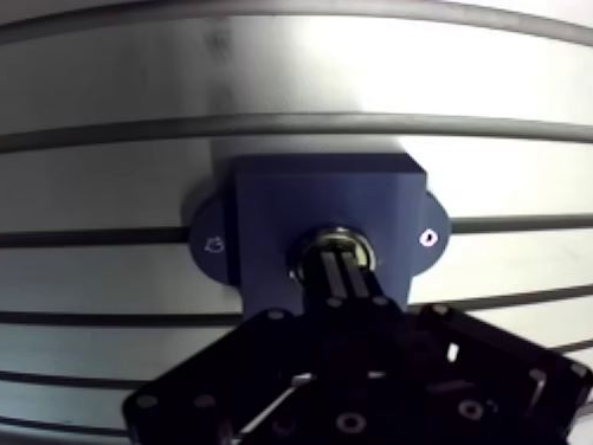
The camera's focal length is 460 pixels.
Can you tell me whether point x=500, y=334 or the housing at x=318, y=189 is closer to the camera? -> point x=500, y=334
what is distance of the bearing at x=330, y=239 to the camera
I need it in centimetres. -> 17.4 cm
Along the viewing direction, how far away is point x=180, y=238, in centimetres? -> 20.7 cm
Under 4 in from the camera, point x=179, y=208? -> no
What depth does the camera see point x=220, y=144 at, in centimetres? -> 18.5 cm
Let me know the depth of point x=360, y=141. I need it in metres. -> 0.190 m
